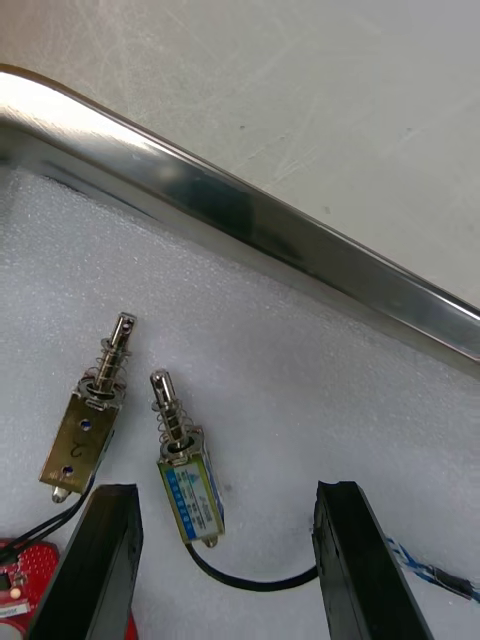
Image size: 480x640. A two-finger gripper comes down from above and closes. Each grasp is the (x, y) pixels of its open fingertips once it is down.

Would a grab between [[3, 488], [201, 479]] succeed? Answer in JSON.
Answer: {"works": false, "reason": "slips"}

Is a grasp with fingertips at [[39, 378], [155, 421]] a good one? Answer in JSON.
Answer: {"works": true}

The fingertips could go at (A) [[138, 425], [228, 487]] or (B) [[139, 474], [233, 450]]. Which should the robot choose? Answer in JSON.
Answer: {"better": "B", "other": "slips"}

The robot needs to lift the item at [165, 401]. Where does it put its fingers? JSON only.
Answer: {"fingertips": [[129, 472], [240, 442]]}

